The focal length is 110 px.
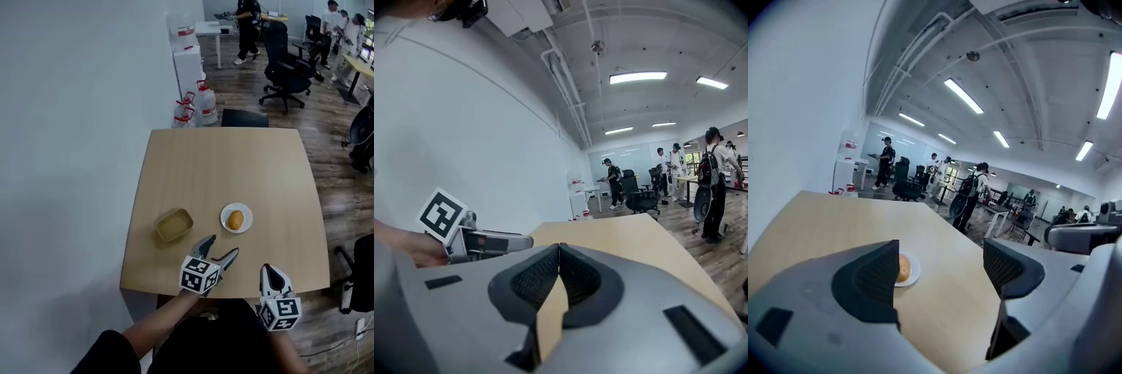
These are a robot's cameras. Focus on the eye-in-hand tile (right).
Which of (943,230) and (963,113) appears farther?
(963,113)

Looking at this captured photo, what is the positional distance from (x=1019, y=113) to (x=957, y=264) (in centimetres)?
390.5

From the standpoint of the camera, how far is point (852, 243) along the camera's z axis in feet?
1.141

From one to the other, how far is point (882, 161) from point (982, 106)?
11.717 ft

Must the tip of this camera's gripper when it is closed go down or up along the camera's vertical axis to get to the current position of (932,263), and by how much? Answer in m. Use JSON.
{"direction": "down", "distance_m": 0.252}

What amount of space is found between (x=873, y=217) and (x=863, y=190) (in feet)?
8.283

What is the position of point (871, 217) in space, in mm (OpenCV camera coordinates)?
(-359, 171, 573)

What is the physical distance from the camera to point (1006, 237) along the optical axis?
2380 millimetres

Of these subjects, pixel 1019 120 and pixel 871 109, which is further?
pixel 871 109

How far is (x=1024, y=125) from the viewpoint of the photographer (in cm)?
271.6

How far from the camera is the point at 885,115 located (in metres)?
4.201

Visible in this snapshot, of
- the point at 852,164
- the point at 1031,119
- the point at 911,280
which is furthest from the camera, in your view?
the point at 1031,119

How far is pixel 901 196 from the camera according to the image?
2227mm

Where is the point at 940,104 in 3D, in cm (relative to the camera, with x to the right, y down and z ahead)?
(17.2, -311.9, 357.6)

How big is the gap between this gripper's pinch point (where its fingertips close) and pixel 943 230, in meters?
0.612

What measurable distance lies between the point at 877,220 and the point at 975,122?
4881 millimetres

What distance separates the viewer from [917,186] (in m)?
2.730

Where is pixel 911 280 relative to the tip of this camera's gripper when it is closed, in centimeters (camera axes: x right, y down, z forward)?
(-8.9, 22.9, 16.2)

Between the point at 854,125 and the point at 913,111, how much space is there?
10.322 ft

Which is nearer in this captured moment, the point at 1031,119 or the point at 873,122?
the point at 1031,119

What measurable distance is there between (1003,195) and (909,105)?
546.4cm

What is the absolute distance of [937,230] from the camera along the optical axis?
25.74 inches

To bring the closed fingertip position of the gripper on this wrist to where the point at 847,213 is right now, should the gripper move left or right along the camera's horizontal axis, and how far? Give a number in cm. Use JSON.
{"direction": "left", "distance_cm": 49.4}

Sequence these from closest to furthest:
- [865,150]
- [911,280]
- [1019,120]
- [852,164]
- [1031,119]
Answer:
1. [911,280]
2. [852,164]
3. [1031,119]
4. [1019,120]
5. [865,150]

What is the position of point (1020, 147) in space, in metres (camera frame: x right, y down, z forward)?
(3.677, -1.751, 3.889)

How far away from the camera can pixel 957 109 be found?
11.869ft

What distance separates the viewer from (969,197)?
182.5 centimetres
